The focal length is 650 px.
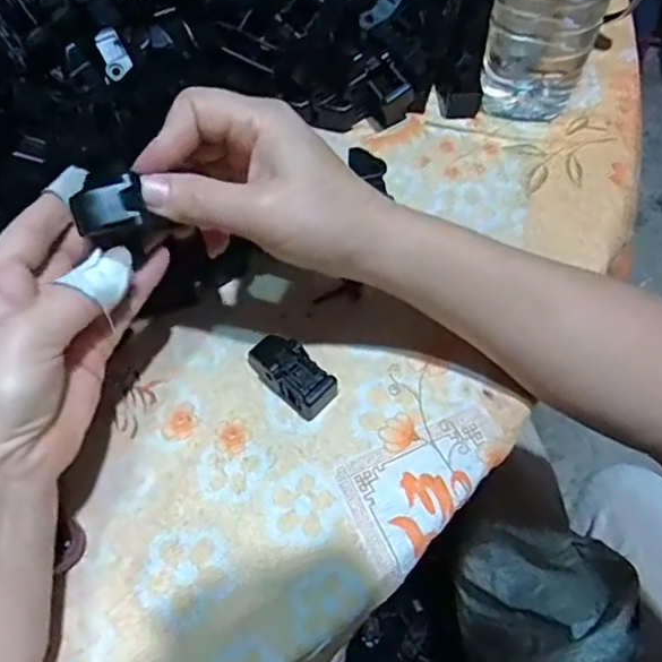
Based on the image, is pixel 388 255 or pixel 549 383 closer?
pixel 388 255

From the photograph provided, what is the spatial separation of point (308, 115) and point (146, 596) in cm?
29.8

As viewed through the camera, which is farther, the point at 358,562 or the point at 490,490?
the point at 490,490

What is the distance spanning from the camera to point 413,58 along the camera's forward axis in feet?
1.344

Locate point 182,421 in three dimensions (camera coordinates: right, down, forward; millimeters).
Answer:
(-77, 47, 337)

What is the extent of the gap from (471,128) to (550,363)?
0.633 ft

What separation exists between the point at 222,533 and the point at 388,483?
8.3cm

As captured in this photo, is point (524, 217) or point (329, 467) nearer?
point (329, 467)

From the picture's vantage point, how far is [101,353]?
284 millimetres

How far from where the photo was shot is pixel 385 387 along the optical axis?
343 millimetres

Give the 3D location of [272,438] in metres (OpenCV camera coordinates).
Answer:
(-0.030, 0.055, 0.332)

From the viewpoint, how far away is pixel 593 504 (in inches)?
25.26

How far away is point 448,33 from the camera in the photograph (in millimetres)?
423

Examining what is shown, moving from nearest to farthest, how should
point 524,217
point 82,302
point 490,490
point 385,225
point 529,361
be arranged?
point 82,302, point 385,225, point 529,361, point 524,217, point 490,490

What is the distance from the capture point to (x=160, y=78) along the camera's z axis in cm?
40.0

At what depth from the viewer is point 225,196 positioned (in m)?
0.263

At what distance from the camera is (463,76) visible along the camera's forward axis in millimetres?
421

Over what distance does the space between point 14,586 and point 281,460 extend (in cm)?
13.0

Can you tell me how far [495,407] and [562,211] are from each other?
14.1 centimetres

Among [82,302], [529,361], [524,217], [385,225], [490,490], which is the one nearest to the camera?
[82,302]

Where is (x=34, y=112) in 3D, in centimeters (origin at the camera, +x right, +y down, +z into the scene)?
(-16.7, -12.3, 36.5)

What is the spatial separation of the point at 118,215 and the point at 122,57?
0.189 meters

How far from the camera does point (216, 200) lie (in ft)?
0.861
